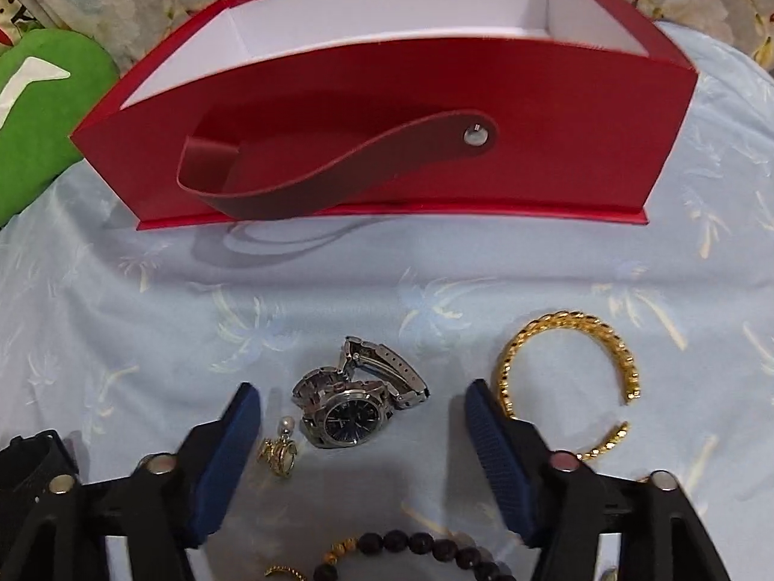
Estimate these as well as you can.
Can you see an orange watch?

no

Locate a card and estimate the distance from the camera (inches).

I can't spot any card.

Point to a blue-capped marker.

I can't spot any blue-capped marker.

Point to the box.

392,132

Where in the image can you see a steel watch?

356,403

